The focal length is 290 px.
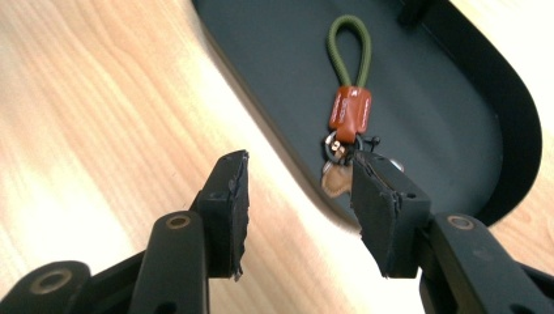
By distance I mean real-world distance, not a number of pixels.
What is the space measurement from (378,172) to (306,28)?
181mm

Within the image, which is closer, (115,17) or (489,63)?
(489,63)

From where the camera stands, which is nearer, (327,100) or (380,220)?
(380,220)

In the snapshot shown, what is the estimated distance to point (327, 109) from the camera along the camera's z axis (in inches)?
8.40

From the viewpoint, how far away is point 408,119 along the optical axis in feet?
0.69

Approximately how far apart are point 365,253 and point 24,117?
272 mm

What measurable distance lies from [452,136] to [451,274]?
0.18m

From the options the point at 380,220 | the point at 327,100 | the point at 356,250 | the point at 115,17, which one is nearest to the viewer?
the point at 380,220

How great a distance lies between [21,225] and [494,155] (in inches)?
13.33

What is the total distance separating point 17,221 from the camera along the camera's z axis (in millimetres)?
198

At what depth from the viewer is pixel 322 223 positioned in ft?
0.64

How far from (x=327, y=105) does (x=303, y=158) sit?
0.05 meters

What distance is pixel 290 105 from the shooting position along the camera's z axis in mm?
215

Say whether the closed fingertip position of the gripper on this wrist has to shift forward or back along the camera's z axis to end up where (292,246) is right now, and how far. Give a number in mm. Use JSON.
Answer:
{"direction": "forward", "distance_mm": 80}

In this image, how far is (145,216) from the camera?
0.649 feet

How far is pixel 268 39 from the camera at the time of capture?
0.749 feet

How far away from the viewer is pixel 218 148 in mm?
208

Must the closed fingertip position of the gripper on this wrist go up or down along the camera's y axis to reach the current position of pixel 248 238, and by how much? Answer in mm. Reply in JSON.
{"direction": "down", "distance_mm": 49}

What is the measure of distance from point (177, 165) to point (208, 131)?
34 millimetres

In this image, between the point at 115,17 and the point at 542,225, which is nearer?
the point at 542,225

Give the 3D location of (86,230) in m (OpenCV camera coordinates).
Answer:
(-0.132, 0.052, 0.196)

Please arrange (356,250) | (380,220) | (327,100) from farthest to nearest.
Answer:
(327,100) → (356,250) → (380,220)

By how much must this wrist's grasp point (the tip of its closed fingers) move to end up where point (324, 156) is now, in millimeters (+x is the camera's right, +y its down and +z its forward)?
(26, -7, 93)

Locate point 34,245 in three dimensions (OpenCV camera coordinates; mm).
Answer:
(-167, 61, 194)

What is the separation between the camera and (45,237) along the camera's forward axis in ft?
0.64

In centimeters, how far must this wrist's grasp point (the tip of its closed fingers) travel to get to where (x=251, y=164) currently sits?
9.7

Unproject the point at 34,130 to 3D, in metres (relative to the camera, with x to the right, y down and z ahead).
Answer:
(-0.183, -0.020, 0.214)
